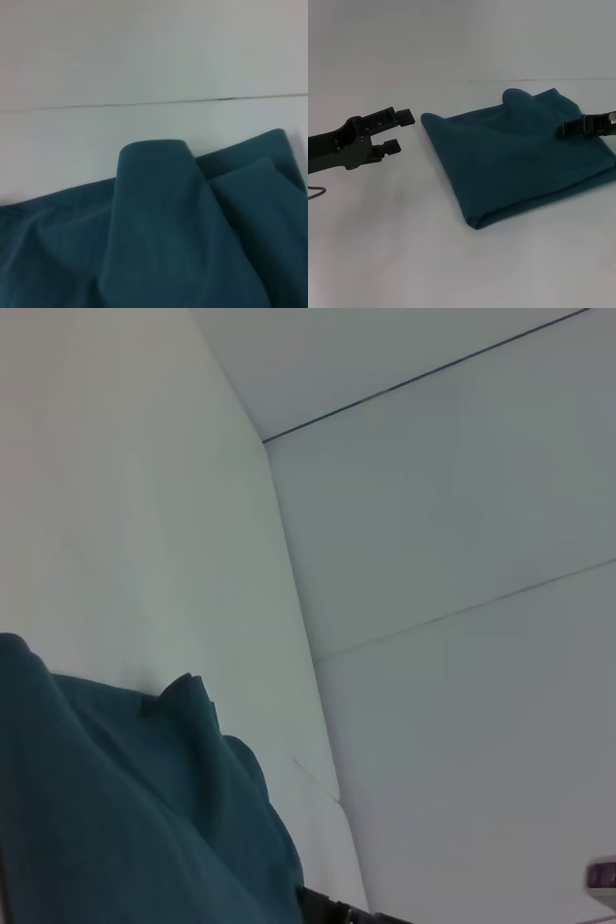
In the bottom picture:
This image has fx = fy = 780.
Input: Report the depth value at point 277,430. I need it in inches. Round it.
Output: 47 in
Input: Estimate how far point 292,412 lies from point 424,346 in the physical scene. I need it in inches. Round it.
Output: 8 in
Input: farther from camera: point 424,346 than point 162,676?
Output: yes
